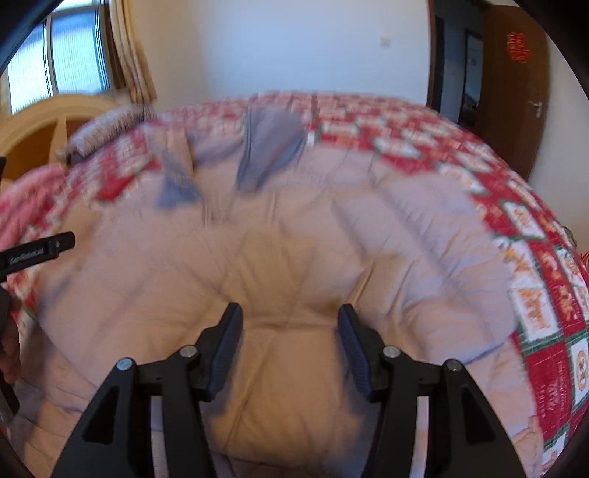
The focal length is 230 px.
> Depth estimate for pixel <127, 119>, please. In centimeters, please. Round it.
roughly 90 cm
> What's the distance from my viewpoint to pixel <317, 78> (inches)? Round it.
roughly 58 in
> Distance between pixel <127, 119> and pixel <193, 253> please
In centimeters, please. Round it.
roughly 136 cm
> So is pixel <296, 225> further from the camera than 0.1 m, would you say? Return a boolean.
true
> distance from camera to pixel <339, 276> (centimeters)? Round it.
roughly 14 cm
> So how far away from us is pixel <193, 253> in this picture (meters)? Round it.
roughly 0.17 m
